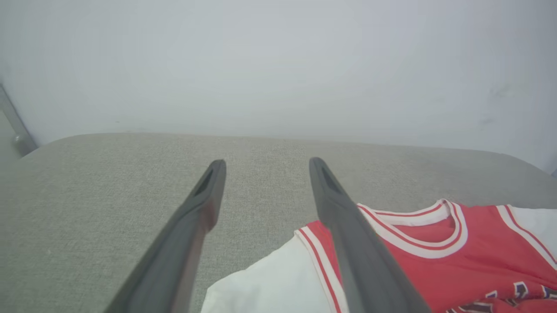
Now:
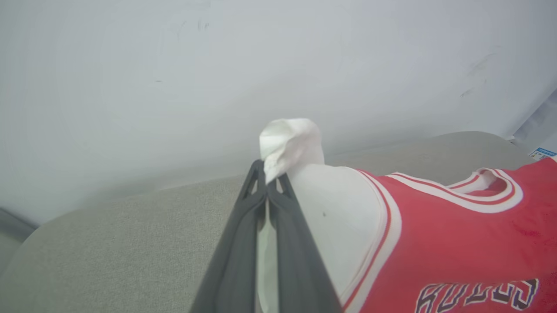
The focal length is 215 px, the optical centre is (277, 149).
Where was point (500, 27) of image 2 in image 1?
[500, 35]
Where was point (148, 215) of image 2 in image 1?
[162, 141]
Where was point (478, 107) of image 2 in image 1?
[486, 117]
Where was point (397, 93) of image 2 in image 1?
[406, 87]
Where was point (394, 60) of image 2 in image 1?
[404, 52]
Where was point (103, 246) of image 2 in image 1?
[115, 154]
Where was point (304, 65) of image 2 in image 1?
[323, 44]
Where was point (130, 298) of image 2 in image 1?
[130, 188]
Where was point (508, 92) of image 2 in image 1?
[515, 105]
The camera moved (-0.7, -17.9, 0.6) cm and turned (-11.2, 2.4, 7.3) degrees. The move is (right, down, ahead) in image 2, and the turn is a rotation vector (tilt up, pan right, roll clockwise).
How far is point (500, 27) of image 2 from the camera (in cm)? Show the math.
Same point in image 1: (500, 35)
Lens distortion: too large to triangulate
Depth: about 45.9 cm
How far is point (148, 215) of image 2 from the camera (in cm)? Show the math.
Same point in image 1: (162, 141)
Lens distortion: small
Corrected for the turn = (162, 141) rotated by (11.2, -2.4, -7.3) degrees = (145, 114)
Disparity in y = 114 - 215 = -101 px
Pixels from centre = 114 - 149 = -35 px
Depth = (focal length * move down - pixels from centre * move ahead) / disparity = (215 * (-17.9) - (-35) * 0.6) / (-101) = (-3848.5 - (-21)) / (-101) = -3827.5 / (-101) = 37.9 cm
